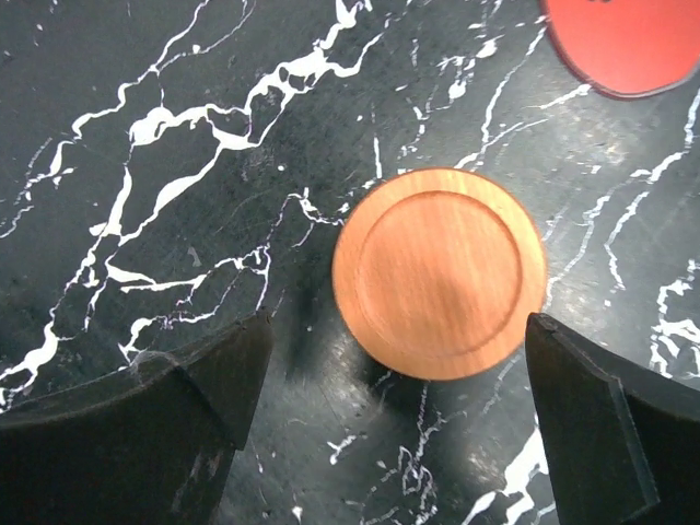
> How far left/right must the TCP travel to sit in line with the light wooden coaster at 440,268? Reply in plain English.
0.017 m right to line up with the light wooden coaster at 440,268.
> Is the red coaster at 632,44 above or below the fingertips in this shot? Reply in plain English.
In the shot, the red coaster at 632,44 is above the fingertips.
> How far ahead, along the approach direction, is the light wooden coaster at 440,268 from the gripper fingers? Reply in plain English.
0.047 m.
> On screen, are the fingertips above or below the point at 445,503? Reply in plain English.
The fingertips appear above the point at 445,503 in the shot.
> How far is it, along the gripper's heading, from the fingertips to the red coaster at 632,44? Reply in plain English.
Around 0.120 m to go.
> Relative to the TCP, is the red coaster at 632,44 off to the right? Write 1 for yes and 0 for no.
1
